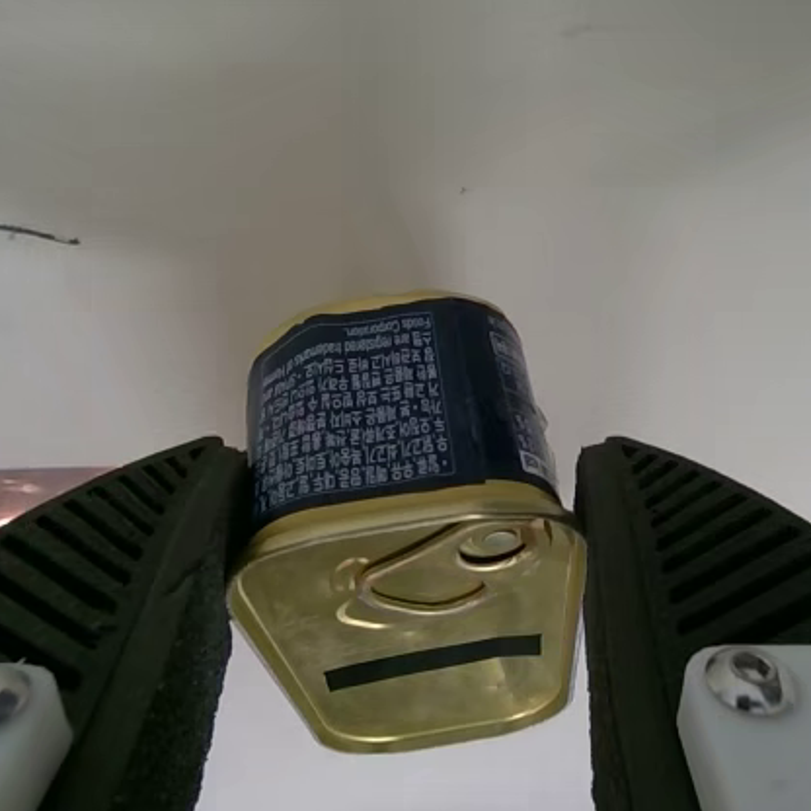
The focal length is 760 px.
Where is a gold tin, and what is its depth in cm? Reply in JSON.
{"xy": [406, 618], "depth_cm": 12.2}
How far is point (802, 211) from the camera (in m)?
0.205
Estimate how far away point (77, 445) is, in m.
0.176
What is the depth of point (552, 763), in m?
0.257
